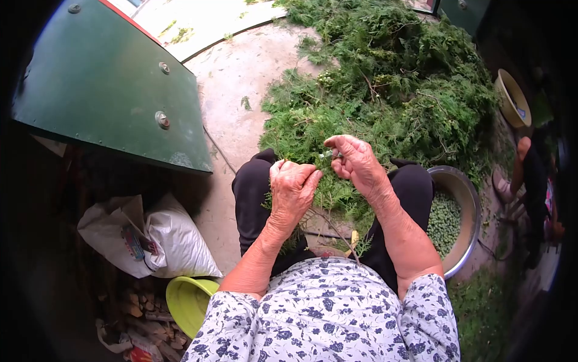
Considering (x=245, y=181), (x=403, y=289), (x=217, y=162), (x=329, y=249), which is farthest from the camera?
(x=217, y=162)

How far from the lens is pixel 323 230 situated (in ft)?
2.537

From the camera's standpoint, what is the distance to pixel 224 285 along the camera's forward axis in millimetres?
292

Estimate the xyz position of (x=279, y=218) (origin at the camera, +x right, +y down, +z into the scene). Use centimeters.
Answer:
(-1.5, 5.9, 29.2)

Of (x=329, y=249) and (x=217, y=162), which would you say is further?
(x=217, y=162)

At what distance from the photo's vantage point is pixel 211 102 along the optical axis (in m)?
0.992

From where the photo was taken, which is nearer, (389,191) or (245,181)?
(389,191)

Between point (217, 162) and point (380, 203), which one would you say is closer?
point (380, 203)

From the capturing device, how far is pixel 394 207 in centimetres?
26.9

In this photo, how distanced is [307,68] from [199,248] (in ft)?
3.533

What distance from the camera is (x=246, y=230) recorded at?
382 millimetres

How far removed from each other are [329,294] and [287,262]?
6.05 inches

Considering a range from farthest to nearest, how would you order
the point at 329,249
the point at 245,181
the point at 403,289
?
the point at 329,249 > the point at 245,181 > the point at 403,289

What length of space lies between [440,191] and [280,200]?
0.740 m

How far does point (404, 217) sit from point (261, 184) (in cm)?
27.7

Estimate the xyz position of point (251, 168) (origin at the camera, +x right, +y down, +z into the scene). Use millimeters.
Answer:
(-78, -26, 386)

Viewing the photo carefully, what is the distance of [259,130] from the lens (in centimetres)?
90.2

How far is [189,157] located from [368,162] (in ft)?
2.376

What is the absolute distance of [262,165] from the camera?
38.8 cm

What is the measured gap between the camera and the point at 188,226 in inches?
31.04

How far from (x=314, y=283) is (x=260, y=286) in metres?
0.097

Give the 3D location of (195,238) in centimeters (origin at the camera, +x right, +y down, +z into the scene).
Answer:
(-45.4, 27.9, 79.8)

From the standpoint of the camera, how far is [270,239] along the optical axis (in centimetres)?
29.5
